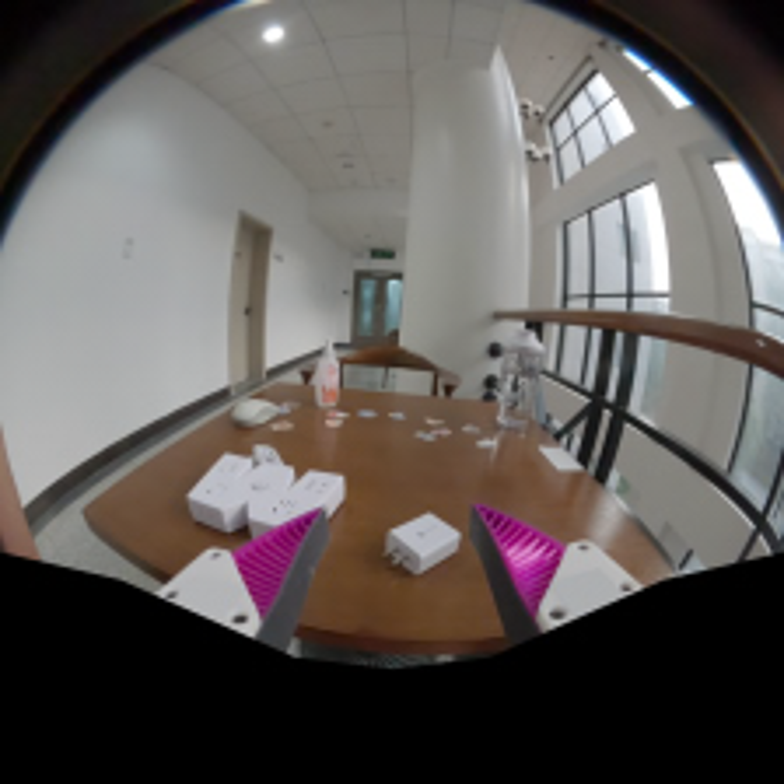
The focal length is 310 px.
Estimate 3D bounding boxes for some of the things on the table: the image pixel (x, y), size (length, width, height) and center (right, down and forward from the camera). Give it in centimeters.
- white power adapter: [418, 544]; [5.1, 4.3, 2.6]; [2.8, 13.7, 24.4] cm

